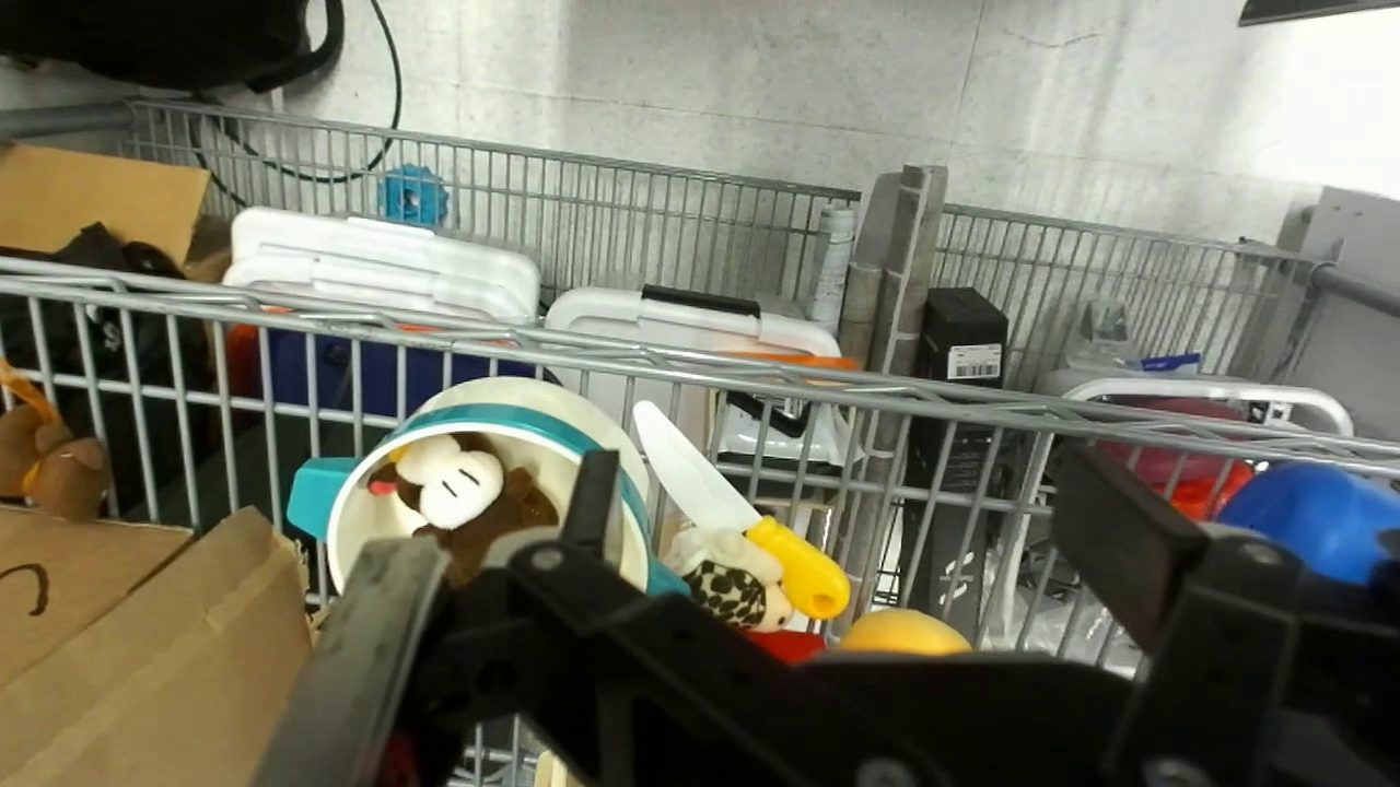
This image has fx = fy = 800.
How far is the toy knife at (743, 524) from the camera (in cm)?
36.5
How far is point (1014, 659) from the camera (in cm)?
9.7
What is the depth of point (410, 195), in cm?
100.1
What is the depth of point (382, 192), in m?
1.007
